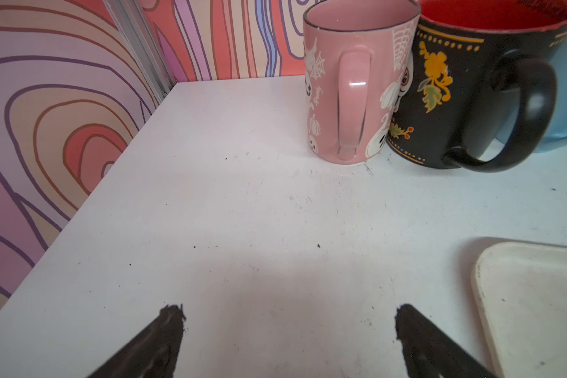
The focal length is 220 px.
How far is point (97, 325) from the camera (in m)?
0.164
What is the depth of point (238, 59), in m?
0.402
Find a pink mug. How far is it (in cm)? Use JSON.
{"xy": [357, 33], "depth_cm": 14.2}
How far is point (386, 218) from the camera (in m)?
0.194
